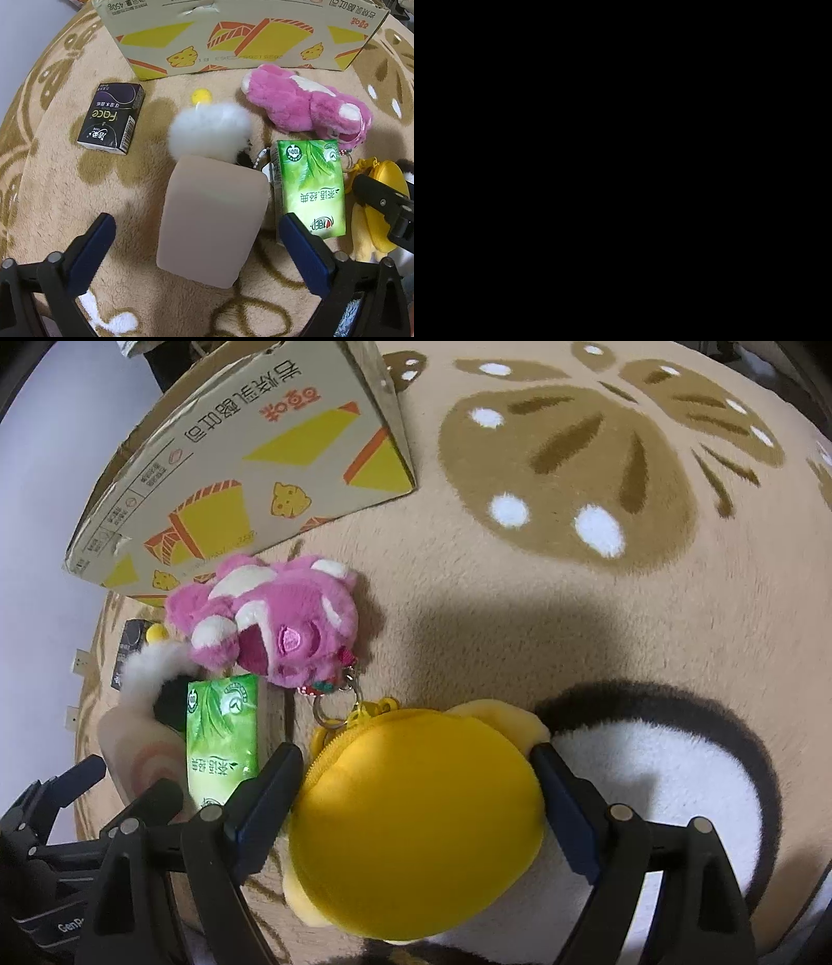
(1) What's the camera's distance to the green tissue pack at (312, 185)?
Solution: roughly 4.7 inches
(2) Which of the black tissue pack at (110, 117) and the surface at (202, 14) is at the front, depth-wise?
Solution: the surface at (202, 14)
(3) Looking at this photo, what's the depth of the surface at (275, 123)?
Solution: roughly 5.8 inches
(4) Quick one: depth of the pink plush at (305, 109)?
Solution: roughly 4.9 inches
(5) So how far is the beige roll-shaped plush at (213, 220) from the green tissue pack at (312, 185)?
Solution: roughly 2.9 inches
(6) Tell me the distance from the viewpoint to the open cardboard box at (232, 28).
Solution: roughly 4.8 inches
